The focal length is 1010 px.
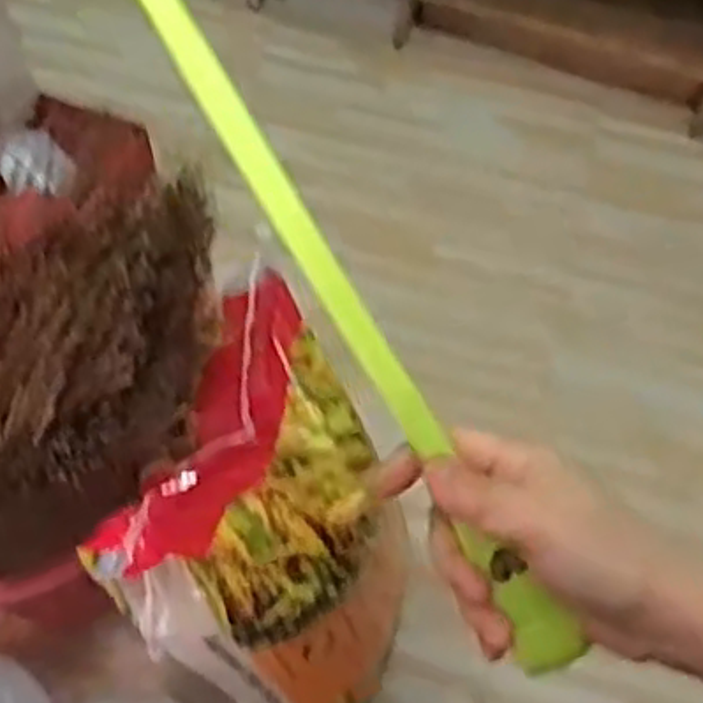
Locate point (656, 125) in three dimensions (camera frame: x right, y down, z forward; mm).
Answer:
(515, -388, 1722)

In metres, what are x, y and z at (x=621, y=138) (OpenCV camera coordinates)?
(0.459, -0.370, 1.734)

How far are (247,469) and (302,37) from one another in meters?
1.170

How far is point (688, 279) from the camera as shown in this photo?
5.709 feet

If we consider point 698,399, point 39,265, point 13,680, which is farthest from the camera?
point 698,399

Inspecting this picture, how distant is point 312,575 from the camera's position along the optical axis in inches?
35.99

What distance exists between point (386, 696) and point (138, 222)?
0.854 meters

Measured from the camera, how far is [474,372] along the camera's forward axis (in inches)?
65.91

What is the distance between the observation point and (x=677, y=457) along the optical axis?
160.8 cm

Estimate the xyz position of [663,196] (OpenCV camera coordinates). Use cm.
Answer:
(53.2, -27.1, 175.3)

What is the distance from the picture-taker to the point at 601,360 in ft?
5.414

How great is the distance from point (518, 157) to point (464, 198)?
11.8 cm

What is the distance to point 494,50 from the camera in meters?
1.730

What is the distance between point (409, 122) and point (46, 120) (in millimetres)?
644

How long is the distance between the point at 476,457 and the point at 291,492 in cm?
46.5

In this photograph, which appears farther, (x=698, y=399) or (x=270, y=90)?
(x=270, y=90)

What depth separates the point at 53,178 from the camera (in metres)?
1.486

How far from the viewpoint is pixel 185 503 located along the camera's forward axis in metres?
0.819

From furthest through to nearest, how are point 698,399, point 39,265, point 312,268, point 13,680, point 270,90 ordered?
point 270,90
point 698,399
point 13,680
point 39,265
point 312,268

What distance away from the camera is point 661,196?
5.752 feet

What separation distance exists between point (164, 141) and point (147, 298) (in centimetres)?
103.3

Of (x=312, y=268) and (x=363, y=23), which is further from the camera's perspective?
(x=363, y=23)
